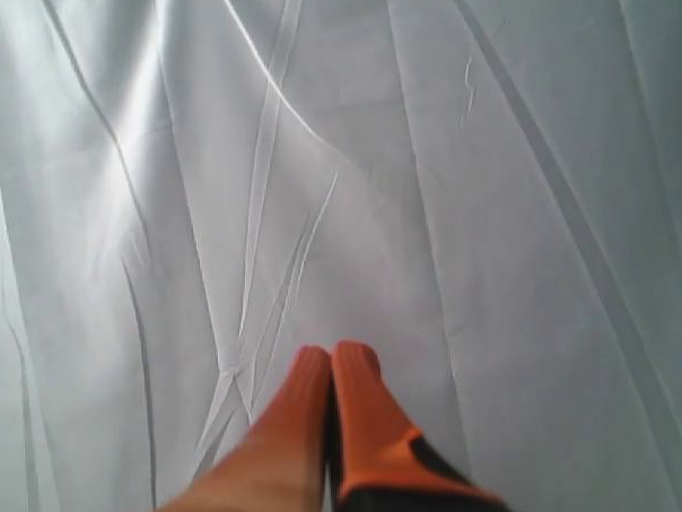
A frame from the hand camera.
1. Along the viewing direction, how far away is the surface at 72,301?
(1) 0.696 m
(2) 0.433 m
1
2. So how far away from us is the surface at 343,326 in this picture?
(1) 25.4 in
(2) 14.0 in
1
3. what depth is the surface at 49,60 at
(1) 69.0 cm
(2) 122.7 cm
1
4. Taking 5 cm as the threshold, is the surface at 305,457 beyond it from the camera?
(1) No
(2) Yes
2
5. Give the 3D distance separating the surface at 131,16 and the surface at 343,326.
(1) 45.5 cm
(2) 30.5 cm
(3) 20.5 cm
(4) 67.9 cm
1
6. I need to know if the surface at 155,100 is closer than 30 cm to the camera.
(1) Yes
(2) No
2
